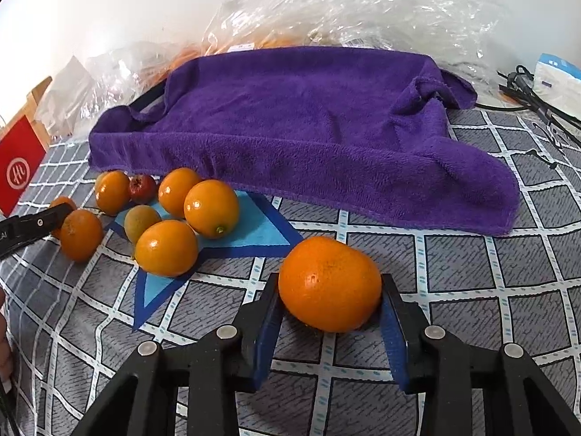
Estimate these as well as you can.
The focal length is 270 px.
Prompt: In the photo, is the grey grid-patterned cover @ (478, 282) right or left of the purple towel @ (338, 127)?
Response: right

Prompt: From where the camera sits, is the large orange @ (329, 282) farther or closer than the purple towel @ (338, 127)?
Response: closer

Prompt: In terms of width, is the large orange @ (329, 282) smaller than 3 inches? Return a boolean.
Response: true

